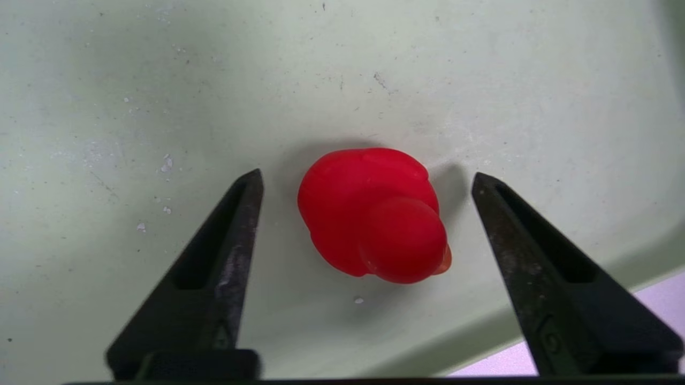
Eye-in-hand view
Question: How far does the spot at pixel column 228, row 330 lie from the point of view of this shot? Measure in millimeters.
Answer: 79 mm

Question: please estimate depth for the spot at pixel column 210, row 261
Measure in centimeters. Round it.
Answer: 9 cm

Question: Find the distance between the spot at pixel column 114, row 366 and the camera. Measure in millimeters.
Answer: 61 mm

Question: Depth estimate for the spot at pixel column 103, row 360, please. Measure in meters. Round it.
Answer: 0.14 m

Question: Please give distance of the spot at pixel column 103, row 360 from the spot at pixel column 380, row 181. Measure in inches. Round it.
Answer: 5 in

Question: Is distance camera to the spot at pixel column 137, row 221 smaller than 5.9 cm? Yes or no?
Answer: no

